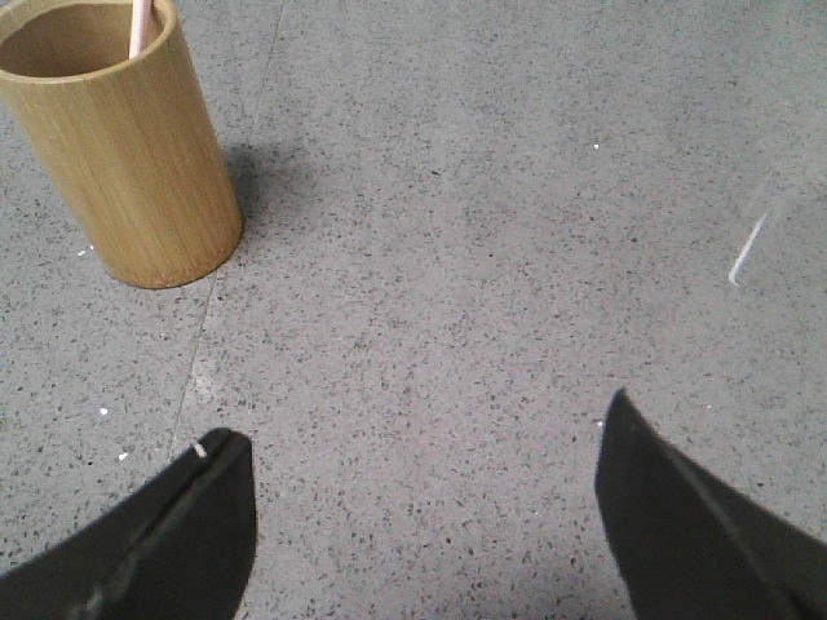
(1) Which vertical adjustment, up or down in the camera picture, aims the jaws straight at the bamboo holder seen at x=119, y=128?
A: up B: down
Solution: A
(2) Operator check: the bamboo holder left or right of TCP?
A: right B: left
Solution: B
(3) How much reach is still needed along the approach axis to get level with the bamboo holder?
A: 17.8 centimetres B: 9.6 centimetres
Solution: A
